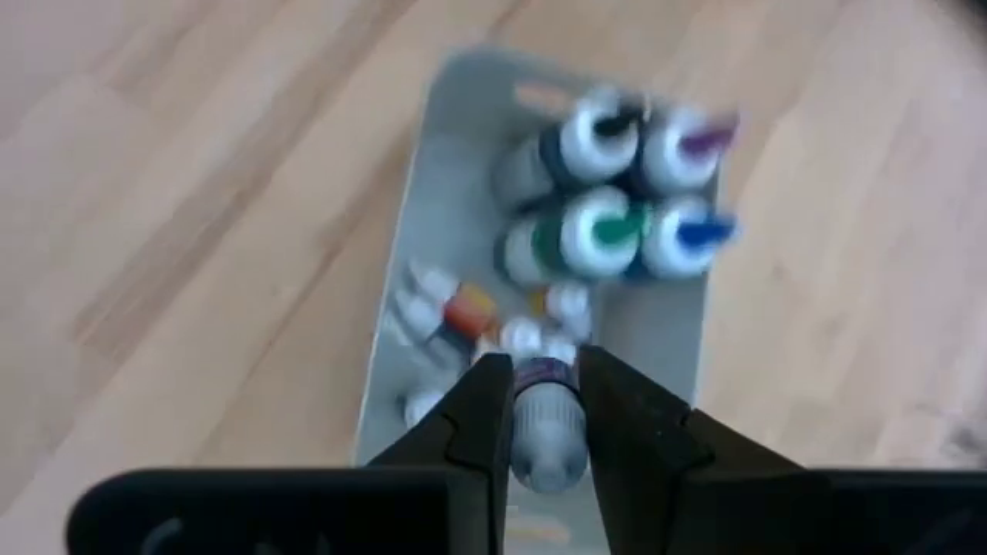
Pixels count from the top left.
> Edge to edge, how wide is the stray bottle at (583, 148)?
30 millimetres
